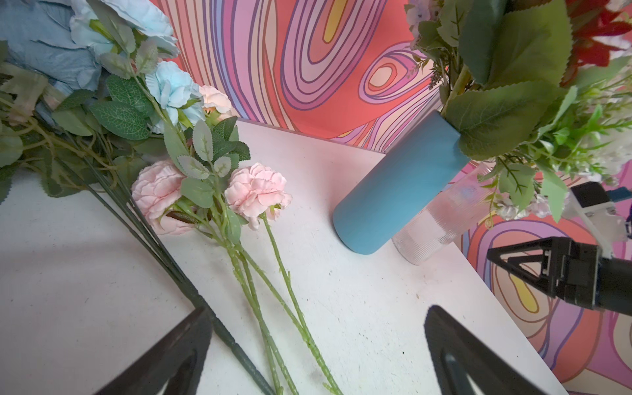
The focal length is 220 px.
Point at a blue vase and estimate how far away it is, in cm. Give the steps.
Position in the image: (422, 163)
Edges: (343, 242), (455, 130)
Apparent size = sqrt((455 - 343)^2 + (242 - 130)^2) = 158 px
Actual size ≈ 20.7 cm
Distance from the camera = focal length * actual size / apparent size = 220 * 20.7 / 158 = 28.8 cm
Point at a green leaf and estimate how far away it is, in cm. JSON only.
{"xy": [534, 35], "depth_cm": 15.5}
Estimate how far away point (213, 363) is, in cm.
18.3
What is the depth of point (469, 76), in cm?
22.4
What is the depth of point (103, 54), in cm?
19.0
